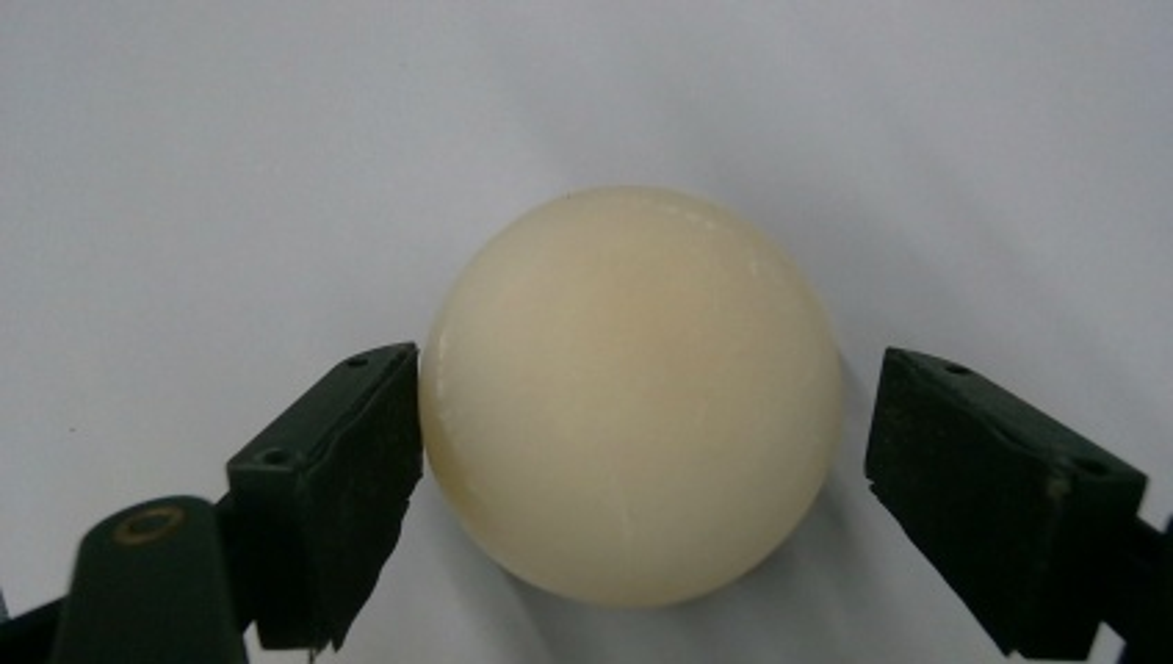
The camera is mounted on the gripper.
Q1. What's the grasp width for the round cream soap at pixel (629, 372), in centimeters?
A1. about 6.2 cm

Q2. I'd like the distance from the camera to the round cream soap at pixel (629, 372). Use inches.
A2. about 3.6 in

